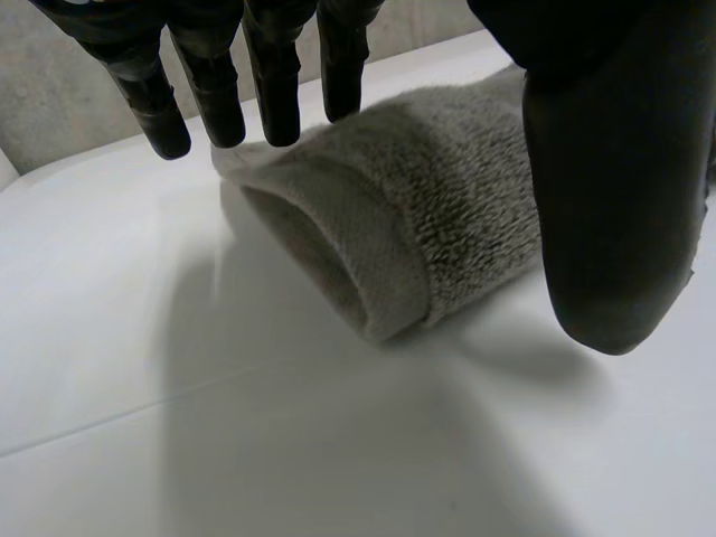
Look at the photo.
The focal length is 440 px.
1. Distance of the spot at pixel (478, 31) from the lens?
62.9 cm.
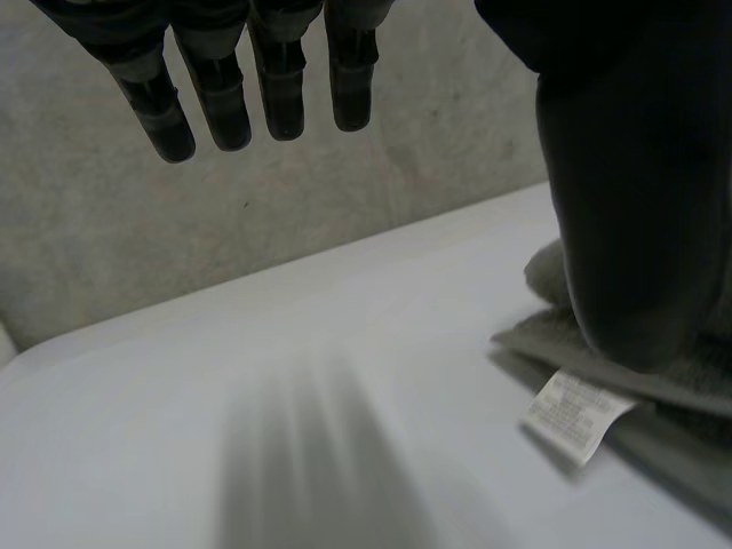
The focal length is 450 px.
2. Distance of the spot at pixel (453, 232) from the lens?
63.3 cm.
